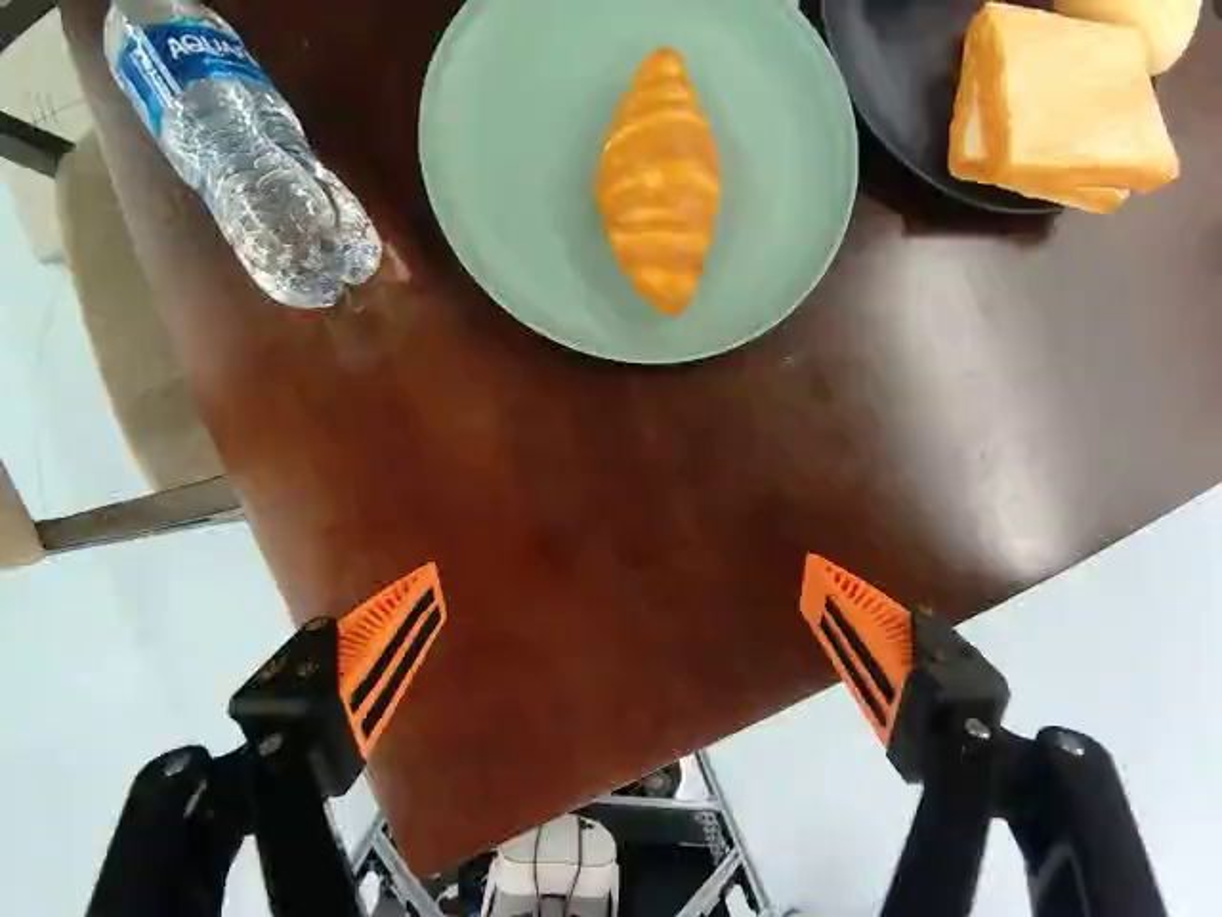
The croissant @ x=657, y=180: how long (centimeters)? Around 14.1 centimeters.
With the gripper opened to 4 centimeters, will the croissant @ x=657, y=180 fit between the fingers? No.
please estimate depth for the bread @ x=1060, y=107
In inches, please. Around 10.0 inches.
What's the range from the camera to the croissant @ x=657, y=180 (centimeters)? Around 23.3 centimeters.
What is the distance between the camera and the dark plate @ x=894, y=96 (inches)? Around 11.4 inches.
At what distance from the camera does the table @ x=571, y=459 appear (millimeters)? Around 277 millimeters.
